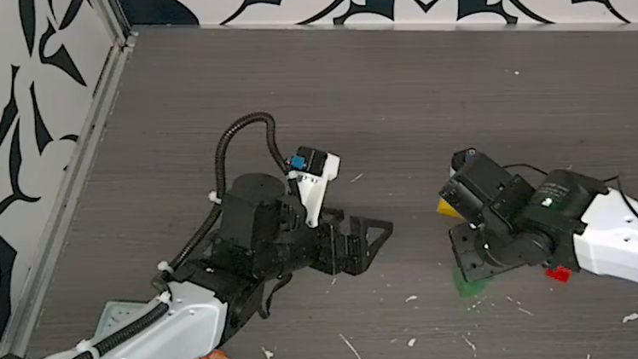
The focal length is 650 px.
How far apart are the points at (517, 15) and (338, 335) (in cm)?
69.0
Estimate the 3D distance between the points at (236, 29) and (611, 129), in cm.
71.2
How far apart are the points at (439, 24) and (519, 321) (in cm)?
59.5
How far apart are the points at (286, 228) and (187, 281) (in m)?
0.148
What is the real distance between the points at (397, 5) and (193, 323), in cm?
78.3
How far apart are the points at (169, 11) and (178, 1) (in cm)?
2.6
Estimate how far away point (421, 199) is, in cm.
100.0
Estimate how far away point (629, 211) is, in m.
0.551
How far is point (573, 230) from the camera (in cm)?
55.5
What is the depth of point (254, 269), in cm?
68.1
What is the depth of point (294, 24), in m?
1.260
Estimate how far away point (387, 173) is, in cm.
102.8
